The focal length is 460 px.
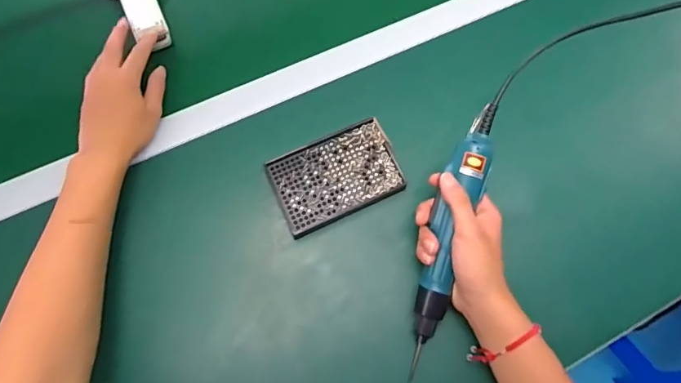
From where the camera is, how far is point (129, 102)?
509 millimetres

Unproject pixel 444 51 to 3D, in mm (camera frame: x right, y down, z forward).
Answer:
(134, -181, 573)

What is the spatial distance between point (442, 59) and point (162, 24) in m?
0.352

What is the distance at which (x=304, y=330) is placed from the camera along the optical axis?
0.496 m

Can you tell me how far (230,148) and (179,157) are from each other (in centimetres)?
5.7

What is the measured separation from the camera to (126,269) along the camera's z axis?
1.569 ft

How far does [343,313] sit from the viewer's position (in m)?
0.494

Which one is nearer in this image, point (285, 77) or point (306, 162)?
point (306, 162)

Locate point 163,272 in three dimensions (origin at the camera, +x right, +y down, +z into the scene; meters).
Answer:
(-0.183, 0.081, 0.487)

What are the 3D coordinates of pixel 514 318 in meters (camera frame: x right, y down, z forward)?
(0.156, 0.111, 0.418)

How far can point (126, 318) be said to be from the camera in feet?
1.531

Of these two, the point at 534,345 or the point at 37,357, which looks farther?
the point at 534,345

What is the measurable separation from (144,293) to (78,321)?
6.9 centimetres

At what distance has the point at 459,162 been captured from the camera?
451mm

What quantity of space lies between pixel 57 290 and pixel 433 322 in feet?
1.129

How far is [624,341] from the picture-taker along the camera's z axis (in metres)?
1.084

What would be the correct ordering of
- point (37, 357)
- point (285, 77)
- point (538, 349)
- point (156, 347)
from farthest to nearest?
point (285, 77) → point (156, 347) → point (538, 349) → point (37, 357)

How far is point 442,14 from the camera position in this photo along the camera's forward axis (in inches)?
22.72

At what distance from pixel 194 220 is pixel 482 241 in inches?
11.92

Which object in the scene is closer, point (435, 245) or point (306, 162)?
point (435, 245)

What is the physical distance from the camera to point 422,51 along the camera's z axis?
57.3 cm

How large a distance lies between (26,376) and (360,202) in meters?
0.324

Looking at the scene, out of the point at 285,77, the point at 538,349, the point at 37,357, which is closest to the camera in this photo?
the point at 37,357
